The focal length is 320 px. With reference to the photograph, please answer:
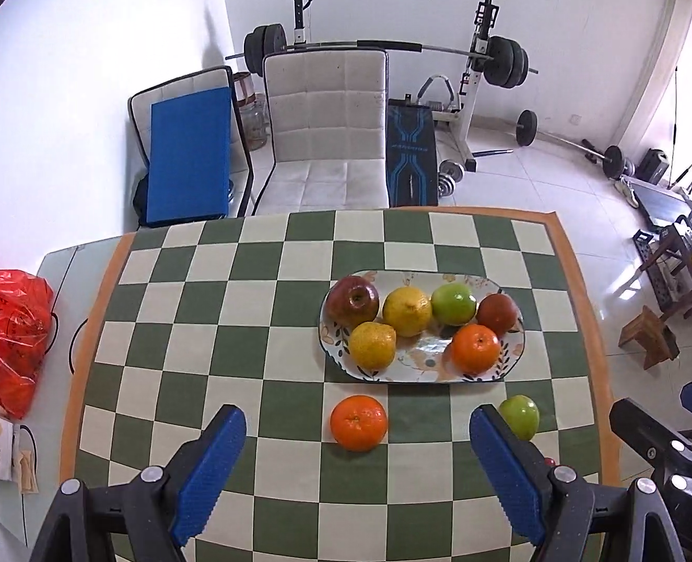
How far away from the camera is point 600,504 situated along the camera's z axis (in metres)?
0.05

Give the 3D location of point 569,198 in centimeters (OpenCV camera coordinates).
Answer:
(143.5, -58.4, 166.9)

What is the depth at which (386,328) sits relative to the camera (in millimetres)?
359

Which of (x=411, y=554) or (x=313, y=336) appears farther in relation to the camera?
(x=313, y=336)

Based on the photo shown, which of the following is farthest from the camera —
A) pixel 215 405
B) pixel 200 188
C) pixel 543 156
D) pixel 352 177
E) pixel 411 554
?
pixel 543 156

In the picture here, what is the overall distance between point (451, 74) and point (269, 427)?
223.9 cm

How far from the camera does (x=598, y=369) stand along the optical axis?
1.211 feet

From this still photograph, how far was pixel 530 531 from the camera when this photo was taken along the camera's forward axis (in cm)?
5.2

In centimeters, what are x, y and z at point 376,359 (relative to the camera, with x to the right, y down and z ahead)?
(3.3, 8.6, 34.5)

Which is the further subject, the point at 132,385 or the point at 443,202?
the point at 443,202

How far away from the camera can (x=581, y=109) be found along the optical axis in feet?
5.72

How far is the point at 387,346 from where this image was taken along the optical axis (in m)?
0.35

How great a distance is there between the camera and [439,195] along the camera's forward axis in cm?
155.1

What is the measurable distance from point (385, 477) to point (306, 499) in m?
0.10

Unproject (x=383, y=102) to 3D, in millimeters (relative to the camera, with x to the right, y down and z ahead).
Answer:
(117, -593, 933)

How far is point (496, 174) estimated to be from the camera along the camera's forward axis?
1755mm

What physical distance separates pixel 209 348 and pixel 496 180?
1840 mm

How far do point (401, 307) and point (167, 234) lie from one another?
45.7 cm

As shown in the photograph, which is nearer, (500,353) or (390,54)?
(500,353)

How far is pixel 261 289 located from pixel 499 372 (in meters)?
0.35

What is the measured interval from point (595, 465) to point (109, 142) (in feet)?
4.75

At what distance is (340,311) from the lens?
37.3 cm

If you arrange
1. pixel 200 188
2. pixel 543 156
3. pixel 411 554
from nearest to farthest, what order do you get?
pixel 411 554
pixel 200 188
pixel 543 156
